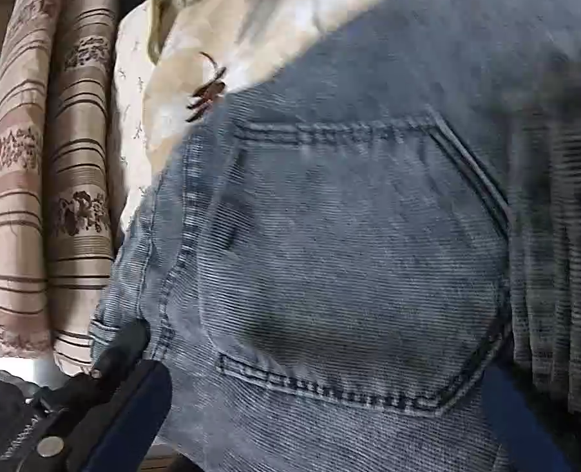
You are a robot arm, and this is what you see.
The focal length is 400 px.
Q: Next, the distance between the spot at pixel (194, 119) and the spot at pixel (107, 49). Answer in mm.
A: 370 mm
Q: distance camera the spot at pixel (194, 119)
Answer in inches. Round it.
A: 14 in
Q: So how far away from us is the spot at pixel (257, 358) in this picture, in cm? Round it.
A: 15 cm
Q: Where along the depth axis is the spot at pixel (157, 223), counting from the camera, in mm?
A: 230 mm
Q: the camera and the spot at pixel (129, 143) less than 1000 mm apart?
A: yes
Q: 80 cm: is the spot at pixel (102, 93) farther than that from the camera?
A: no
